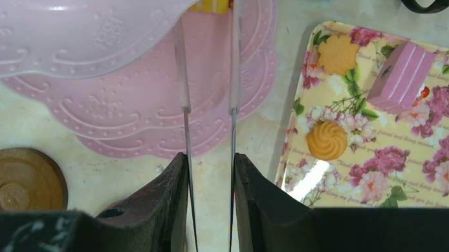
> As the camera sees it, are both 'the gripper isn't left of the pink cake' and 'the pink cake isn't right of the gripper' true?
No
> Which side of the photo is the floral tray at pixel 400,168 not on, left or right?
Left
